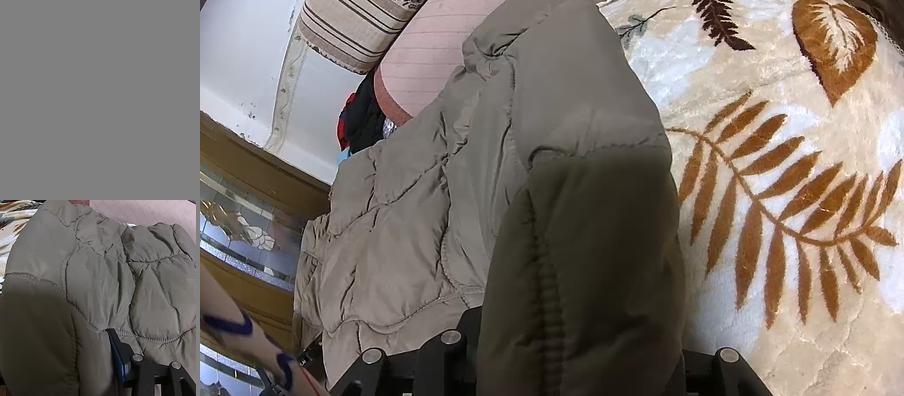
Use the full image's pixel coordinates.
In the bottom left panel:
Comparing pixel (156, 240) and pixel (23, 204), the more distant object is pixel (23, 204).
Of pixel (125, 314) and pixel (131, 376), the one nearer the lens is pixel (131, 376).
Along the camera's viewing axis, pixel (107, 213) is 17.2 inches out.
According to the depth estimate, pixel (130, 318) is 5.1 inches from the camera.
